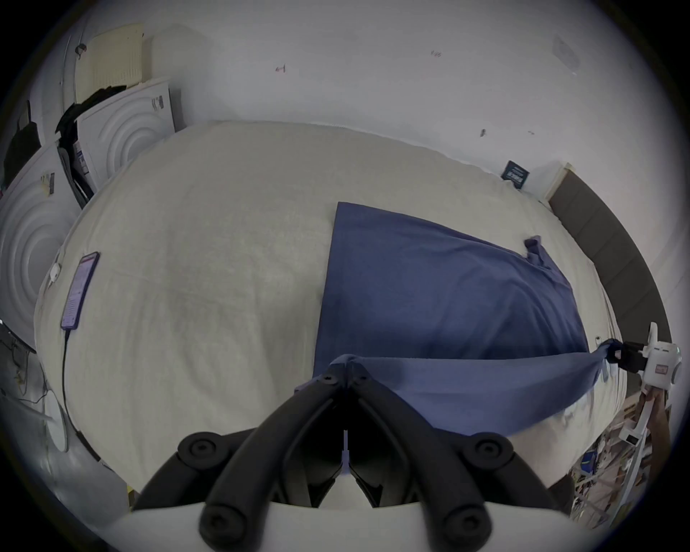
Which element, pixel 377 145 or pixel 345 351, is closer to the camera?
pixel 345 351

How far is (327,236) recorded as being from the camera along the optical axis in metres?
0.29

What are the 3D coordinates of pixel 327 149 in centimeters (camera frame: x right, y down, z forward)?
(-4.8, -34.7, 48.7)

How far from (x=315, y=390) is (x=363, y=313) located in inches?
6.11

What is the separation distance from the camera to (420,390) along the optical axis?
14.6 centimetres

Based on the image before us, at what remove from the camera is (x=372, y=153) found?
1.700 ft

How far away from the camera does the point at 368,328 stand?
220 mm

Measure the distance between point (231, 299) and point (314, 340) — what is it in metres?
0.11

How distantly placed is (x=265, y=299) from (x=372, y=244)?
0.17 m

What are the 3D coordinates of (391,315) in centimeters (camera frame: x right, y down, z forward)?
(5.5, 4.6, 23.7)

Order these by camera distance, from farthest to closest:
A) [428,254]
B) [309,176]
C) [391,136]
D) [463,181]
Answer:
[391,136] > [463,181] > [309,176] > [428,254]

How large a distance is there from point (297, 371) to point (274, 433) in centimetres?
14.6

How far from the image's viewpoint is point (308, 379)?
18.4cm

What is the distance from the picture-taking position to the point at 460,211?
411 millimetres

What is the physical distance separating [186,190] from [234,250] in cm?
23.9

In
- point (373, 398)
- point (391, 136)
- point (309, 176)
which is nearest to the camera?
point (373, 398)

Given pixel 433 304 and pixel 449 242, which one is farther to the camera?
pixel 449 242

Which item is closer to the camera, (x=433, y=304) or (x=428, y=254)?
(x=433, y=304)

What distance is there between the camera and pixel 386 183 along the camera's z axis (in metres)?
0.41

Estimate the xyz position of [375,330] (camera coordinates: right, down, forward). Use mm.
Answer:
(33, 60, 221)

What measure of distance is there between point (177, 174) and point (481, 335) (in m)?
0.70

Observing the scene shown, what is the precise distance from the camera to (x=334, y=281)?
0.816 feet

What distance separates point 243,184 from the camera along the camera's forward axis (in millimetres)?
341
